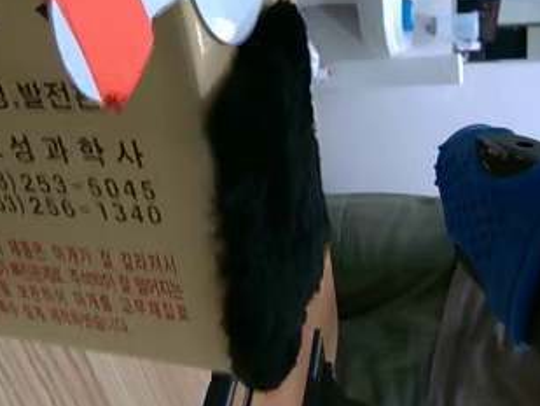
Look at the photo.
Question: Tell which is farther away: the point at (427, 63) or the point at (532, 242).
Answer: the point at (427, 63)

Question: Is distance camera to the point at (283, 343) smaller than 0.4 meters?
Answer: Yes

Question: How far does the point at (367, 72) lie from the point of view of this shot?
Answer: 2.33 meters or so.

Question: Measure how far the point at (521, 6) and the point at (367, 72) are from each other.
Answer: Straight line: 0.66 meters.

